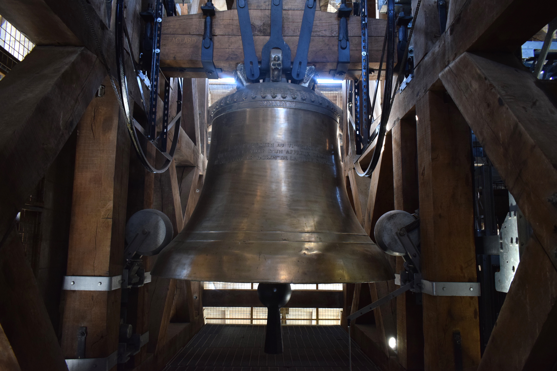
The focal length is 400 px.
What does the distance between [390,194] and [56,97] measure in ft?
9.91

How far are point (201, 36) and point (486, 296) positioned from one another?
3976 millimetres

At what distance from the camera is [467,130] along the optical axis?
8.73ft

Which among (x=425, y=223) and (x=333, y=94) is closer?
(x=425, y=223)

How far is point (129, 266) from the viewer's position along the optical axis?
2900mm

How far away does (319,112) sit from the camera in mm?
2582

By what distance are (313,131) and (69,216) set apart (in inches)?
80.7

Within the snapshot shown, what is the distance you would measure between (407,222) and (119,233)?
197 centimetres

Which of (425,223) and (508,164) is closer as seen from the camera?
(508,164)

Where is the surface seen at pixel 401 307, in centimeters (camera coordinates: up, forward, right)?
(-94, 309, 94)

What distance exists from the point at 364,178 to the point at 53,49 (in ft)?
13.6

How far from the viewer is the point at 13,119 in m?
1.64

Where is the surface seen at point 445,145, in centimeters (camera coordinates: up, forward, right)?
(26, 265, 109)

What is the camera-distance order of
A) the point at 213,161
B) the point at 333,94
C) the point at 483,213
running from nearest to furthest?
the point at 213,161 < the point at 483,213 < the point at 333,94

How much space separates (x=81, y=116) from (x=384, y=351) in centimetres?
307

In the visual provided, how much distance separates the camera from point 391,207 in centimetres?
406

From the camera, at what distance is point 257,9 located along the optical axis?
3162mm

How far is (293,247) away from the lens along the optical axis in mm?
1948

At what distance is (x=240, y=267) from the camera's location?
1.83 meters

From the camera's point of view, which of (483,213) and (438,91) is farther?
(483,213)

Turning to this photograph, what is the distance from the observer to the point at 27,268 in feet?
5.75

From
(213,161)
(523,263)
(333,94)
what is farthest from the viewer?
(333,94)

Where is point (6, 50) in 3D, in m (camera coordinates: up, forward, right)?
(0.92, 2.73, -1.84)
